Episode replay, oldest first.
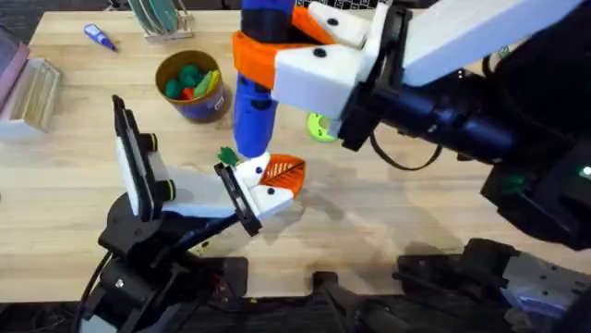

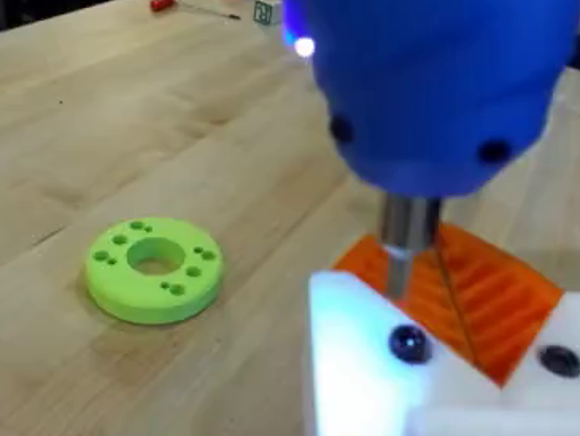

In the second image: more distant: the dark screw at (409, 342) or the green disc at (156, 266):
green disc
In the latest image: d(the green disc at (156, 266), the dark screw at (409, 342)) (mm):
303
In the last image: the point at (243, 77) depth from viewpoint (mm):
668
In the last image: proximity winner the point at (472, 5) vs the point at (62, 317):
point at (472, 5)
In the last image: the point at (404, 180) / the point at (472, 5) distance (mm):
28
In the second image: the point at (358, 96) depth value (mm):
87
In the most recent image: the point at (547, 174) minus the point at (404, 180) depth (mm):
501
